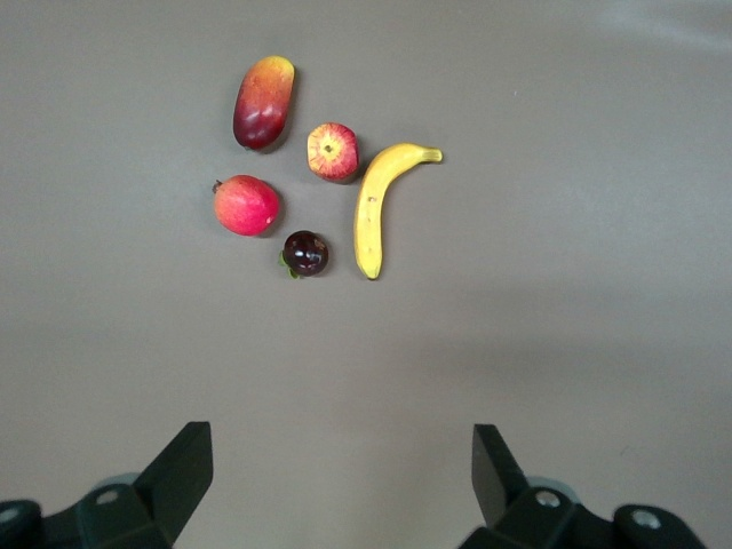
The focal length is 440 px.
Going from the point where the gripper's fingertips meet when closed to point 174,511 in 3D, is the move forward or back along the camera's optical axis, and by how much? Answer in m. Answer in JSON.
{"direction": "back", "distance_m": 0.041}

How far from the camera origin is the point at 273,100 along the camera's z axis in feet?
1.805

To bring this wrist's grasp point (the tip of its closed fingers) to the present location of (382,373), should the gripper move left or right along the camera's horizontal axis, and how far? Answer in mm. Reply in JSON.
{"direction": "right", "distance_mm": 29}

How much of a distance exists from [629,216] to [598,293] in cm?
11.2

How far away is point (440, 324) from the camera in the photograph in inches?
24.52

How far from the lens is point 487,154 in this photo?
597 mm

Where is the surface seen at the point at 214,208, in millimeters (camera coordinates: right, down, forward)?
(-216, -98, 616)

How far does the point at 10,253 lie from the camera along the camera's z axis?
629 mm

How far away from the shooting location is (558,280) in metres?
0.611

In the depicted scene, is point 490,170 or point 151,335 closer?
point 490,170

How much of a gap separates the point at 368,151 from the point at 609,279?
14.75 inches

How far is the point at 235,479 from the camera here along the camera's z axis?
65.9 cm

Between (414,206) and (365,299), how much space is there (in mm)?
145

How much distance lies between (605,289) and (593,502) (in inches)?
12.36

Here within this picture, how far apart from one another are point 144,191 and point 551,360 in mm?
619

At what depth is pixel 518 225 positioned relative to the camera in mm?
606

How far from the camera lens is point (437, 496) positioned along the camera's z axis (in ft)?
2.135

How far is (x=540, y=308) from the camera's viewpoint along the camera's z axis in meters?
0.616

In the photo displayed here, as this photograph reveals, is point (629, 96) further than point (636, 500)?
No

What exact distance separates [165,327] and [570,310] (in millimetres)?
575

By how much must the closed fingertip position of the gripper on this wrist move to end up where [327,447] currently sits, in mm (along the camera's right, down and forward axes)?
(-51, 184, 484)

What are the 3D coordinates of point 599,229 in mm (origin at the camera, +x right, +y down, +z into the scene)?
(315, -68, 602)

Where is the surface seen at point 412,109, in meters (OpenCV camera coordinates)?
(0.057, -0.229, 0.594)

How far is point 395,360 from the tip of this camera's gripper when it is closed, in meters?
0.471

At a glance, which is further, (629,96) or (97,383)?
(97,383)
